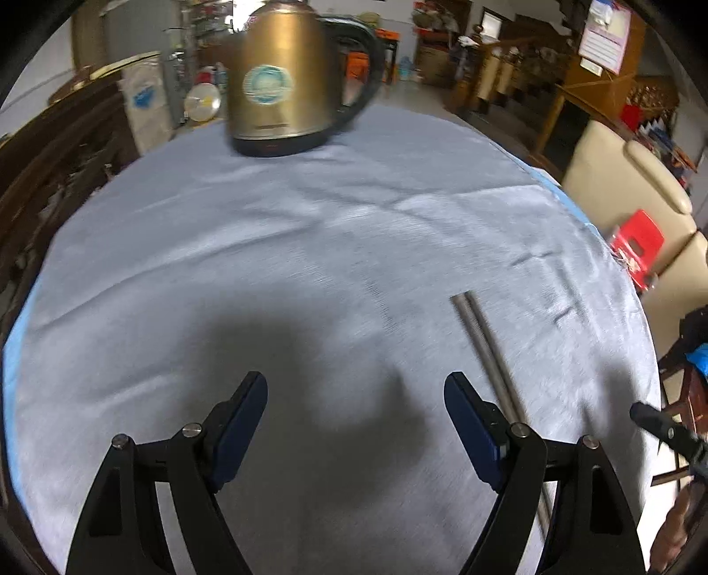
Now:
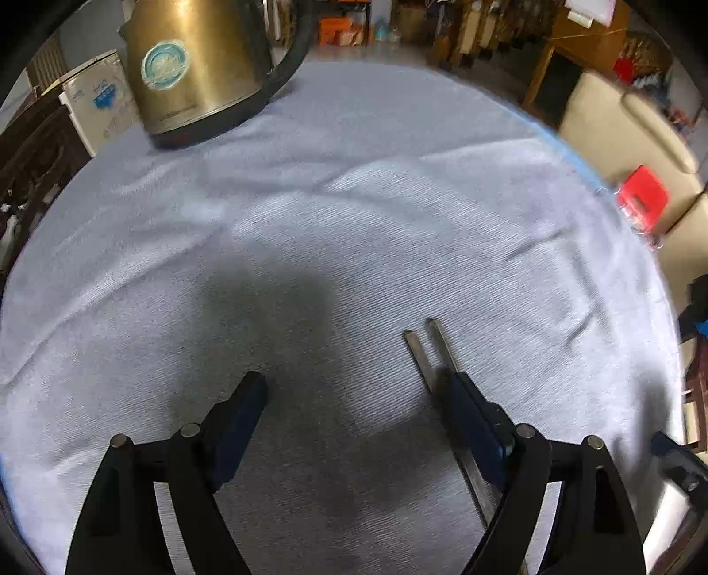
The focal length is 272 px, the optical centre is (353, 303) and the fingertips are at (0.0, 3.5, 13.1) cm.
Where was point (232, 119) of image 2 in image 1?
[310, 143]
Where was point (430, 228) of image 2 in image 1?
[462, 240]
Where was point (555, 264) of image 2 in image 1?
[545, 271]
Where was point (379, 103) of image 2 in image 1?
[422, 148]
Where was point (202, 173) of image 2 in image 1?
[294, 179]
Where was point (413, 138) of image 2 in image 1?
[449, 179]
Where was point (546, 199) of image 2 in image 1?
[541, 230]
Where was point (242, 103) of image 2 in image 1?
[321, 131]
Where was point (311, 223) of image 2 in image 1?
[385, 227]
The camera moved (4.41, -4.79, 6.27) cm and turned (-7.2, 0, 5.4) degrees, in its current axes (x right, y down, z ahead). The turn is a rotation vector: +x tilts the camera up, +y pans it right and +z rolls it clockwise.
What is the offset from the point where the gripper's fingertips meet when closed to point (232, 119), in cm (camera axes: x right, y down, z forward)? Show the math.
In image 1: (310, 143)
Lens distortion: too large to triangulate
Depth by eye ≈ 19.7 cm
Right of the camera ≈ -11.5 cm
Down from the camera ≈ -17.6 cm
From the fingertips = (right, down, depth) − fingertips = (-11.5, -17.6, 19.7) − (0.0, 3.5, 13.1) = (-11.5, -21.1, 6.6) cm
If I closed now, would that point be between the fingertips? no
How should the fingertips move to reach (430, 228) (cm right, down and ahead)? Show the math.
In image 1: (462, 240)
Lens distortion: too large to triangulate
Depth by eye ≈ 15.0 cm
Right of the camera ≈ 4.5 cm
Down from the camera ≈ -4.4 cm
From the fingertips = (right, down, depth) − fingertips = (4.5, -4.4, 15.0) − (0.0, 3.5, 13.1) = (4.5, -7.9, 1.9) cm
If I closed now, would that point be between the fingertips? no
